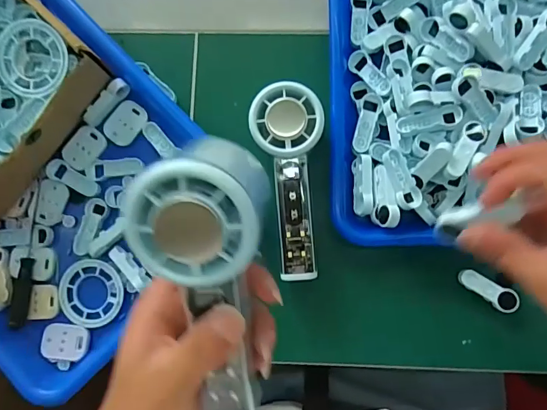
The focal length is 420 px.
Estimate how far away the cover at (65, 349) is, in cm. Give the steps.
Endpoints: (40, 347), (89, 347)
True span ≈ 4.3 cm
Span in pixels = 89 − 40 = 49 px
Depth = focal length × true span / span in pixels = 420 × 4.3 / 49 = 36.9 cm
